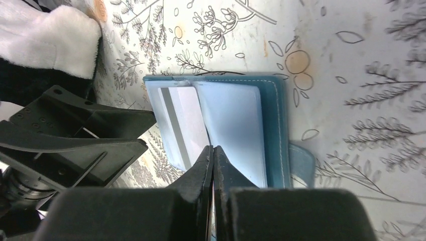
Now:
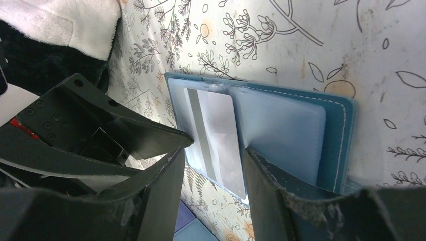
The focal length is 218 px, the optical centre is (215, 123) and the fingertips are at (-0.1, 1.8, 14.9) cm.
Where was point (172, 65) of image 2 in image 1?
[153, 72]
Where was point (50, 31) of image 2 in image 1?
[35, 56]
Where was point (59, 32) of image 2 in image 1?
[43, 56]
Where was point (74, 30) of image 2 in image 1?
[58, 53]
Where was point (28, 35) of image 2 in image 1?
[13, 61]
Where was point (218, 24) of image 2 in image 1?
[189, 24]
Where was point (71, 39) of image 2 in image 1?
[55, 62]
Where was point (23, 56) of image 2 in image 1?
[10, 83]
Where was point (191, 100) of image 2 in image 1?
[164, 97]
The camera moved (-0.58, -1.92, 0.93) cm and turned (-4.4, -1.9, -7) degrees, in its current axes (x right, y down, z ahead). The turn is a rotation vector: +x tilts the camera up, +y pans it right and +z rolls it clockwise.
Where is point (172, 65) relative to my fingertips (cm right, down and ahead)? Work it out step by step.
Match in image 1: (153, 72)
Lens distortion: small
Without the rotation = (153, 72) rotated by (4.4, 1.9, 7) degrees = (167, 48)
Shift in y = 48 − 65 = -17 px
Pixels from centre = 48 − 123 = -75 px
Depth = (focal length × move down − pixels from centre × move ahead) / shift = (218 × (-1.92) − (-75) × 0.93) / (-17) = (-418.56 − (-69.75)) / (-17) = -348.81 / (-17) = 20.5 cm
Right of the camera = (x − centre x) × depth / focal length = (172 − 215) × 20.5 / 218 = -4.0 cm
Down from the camera = (y − centre y) × depth / focal length = (65 − 123) × 20.5 / 218 = -5.5 cm
From the fingertips = (right, down, depth) − fingertips = (-4.0, -5.5, 20.5) − (-0.1, 1.8, 14.9) = (-3.9, -7.3, 5.6) cm
Between the fingers? no
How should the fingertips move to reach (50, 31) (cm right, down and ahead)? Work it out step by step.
Match in image 1: (35, 56)
Lens distortion: small
Without the rotation = (35, 56) rotated by (4.4, 1.9, 7) degrees = (52, 18)
Shift in y = 18 − 31 = -13 px
Pixels from centre = 18 − 123 = -105 px
Depth = (focal length × move down − pixels from centre × move ahead) / shift = (218 × (-1.92) − (-105) × 0.93) / (-13) = (-418.56 − (-97.65)) / (-13) = -320.91 / (-13) = 24.7 cm
Right of the camera ≈ -18.9 cm
Down from the camera ≈ -10.5 cm
From the fingertips = (right, down, depth) − fingertips = (-18.9, -10.5, 24.7) − (-0.1, 1.8, 14.9) = (-18.8, -12.3, 9.8) cm
Between the fingers? no
